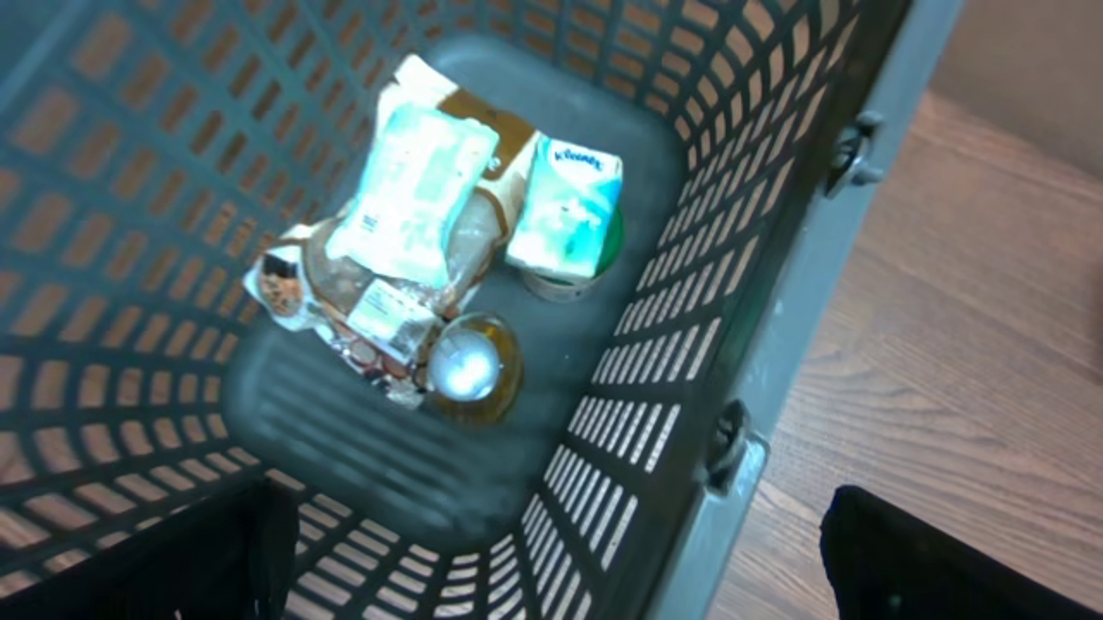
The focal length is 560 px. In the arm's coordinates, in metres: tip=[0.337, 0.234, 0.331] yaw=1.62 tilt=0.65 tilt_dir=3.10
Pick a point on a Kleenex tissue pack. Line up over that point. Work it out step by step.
Kleenex tissue pack: at (569, 205)
Where the gripper would land: (522, 440)
Error right in the image ~ 0.023 m
Error up in the image ~ 0.132 m
Image right, in the arm's axes = (cos(yaw), sin(yaw)) = (cos(1.62), sin(1.62)) = (-0.049, 0.999)
Image up, in the arm's axes = (-sin(yaw), cos(yaw)) = (-0.999, -0.049)
Move = error right * image right + error up * image up = 0.023 * (-0.049, 0.999) + 0.132 * (-0.999, -0.049) = (-0.133, 0.017) m
New position = tip + move = (0.337, 0.234) + (-0.133, 0.017) = (0.204, 0.251) m
Distance to move = sqrt((-0.133)**2 + 0.017**2) = 0.134 m
Lined up before the move (within 0.02 m)? 0.134 >= 0.02, so no
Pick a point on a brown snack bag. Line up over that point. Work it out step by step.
Brown snack bag: at (336, 302)
Where the gripper would land: (522, 440)
Error right in the image ~ -0.126 m
Error up in the image ~ 0.090 m
Image right, in the arm's axes = (cos(yaw), sin(yaw)) = (cos(1.62), sin(1.62)) = (-0.049, 0.999)
Image up, in the arm's axes = (-sin(yaw), cos(yaw)) = (-0.999, -0.049)
Move = error right * image right + error up * image up = -0.126 * (-0.049, 0.999) + 0.090 * (-0.999, -0.049) = (-0.084, -0.130) m
New position = tip + move = (0.337, 0.234) + (-0.084, -0.130) = (0.253, 0.104) m
Distance to move = sqrt((-0.084)**2 + (-0.130)**2) = 0.155 m
Lined up before the move (within 0.02 m)? 0.155 >= 0.02, so no
